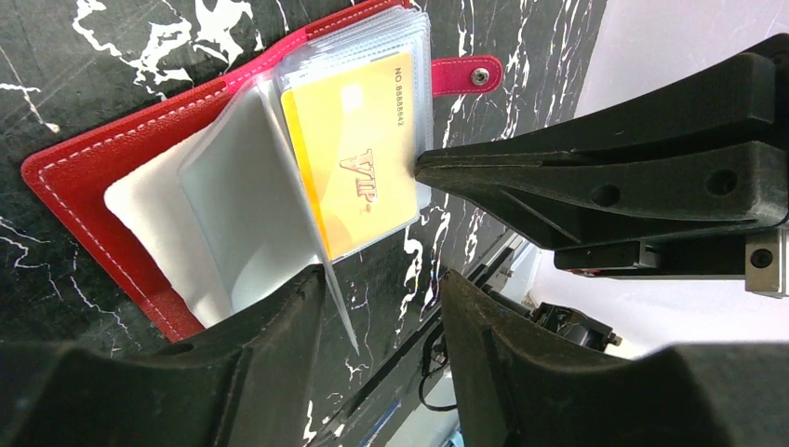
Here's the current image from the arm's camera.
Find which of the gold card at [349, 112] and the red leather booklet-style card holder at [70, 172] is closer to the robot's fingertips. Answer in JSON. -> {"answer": "gold card"}
